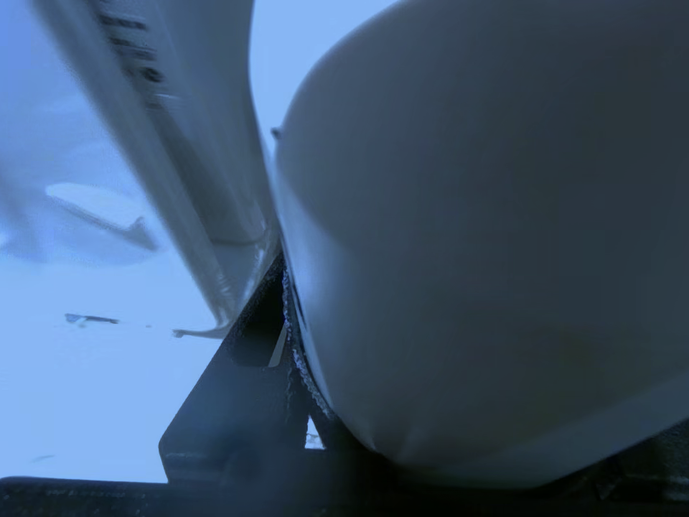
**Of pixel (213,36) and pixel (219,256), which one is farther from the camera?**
pixel (219,256)

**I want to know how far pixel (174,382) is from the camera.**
0.390 metres

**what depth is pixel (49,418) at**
0.380 metres

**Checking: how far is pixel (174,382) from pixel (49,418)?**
0.098 metres

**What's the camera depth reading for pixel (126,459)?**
0.368 metres

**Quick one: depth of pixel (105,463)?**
0.367 metres

